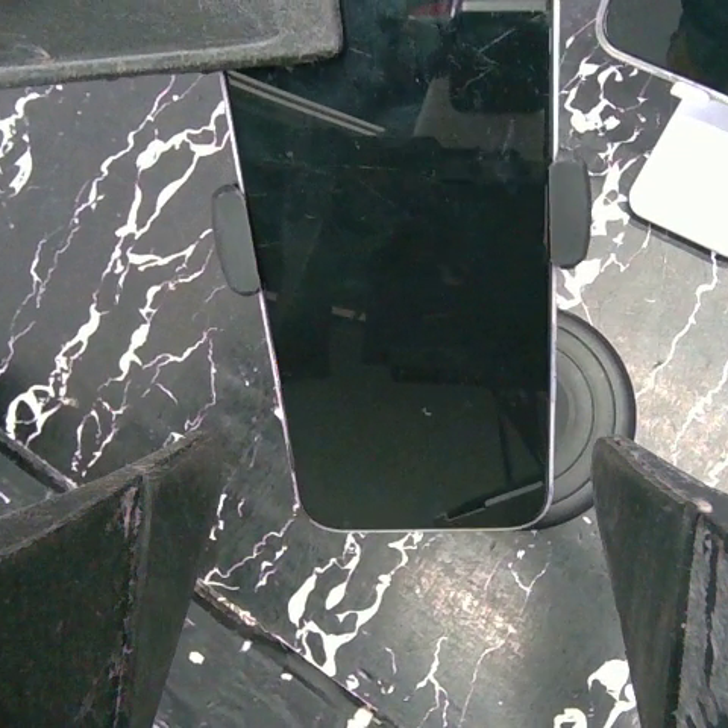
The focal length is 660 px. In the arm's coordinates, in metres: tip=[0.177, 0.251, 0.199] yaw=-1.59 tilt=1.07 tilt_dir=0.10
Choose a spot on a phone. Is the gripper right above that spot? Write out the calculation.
Phone: pixel (395, 135)
Where the gripper would land: (424, 454)
Gap right in the picture ≈ 0.004 m
Gap up in the picture ≈ 0.065 m
Picture right, in the arm's axes = (cos(yaw), sin(yaw)) = (cos(-1.59), sin(-1.59)) = (-0.019, -1.000)
Picture up, in the arm's axes = (-sin(yaw), cos(yaw)) = (1.000, -0.019)
Move = gap right × picture right + gap up × picture up = 0.004 × (-0.019, -1.000) + 0.065 × (1.000, -0.019) = (0.065, -0.005) m
New position = tip + move = (0.177, 0.251) + (0.065, -0.005) = (0.242, 0.246) m
Length of the move = √(0.065² + (-0.005)²) = 0.065 m
Lined up (within 0.02 m)? 0.065 ≥ 0.02, so no
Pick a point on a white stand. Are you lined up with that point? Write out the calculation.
White stand: pixel (724, 160)
Where the gripper would land: (424, 454)
Gap right in the picture ≈ 0.118 m
Gap up in the picture ≈ 0.152 m
Picture right, in the arm's axes = (cos(yaw), sin(yaw)) = (cos(-1.59), sin(-1.59)) = (-0.019, -1.000)
Picture up, in the arm's axes = (-sin(yaw), cos(yaw)) = (1.000, -0.019)
Move = gap right × picture right + gap up × picture up = 0.118 × (-0.019, -1.000) + 0.152 × (1.000, -0.019) = (0.150, -0.121) m
New position = tip + move = (0.177, 0.251) + (0.150, -0.121) = (0.327, 0.130) m
Length of the move = √(0.150² + (-0.121)²) = 0.193 m
Lined up (within 0.02 m)? 0.193 ≥ 0.02, so no
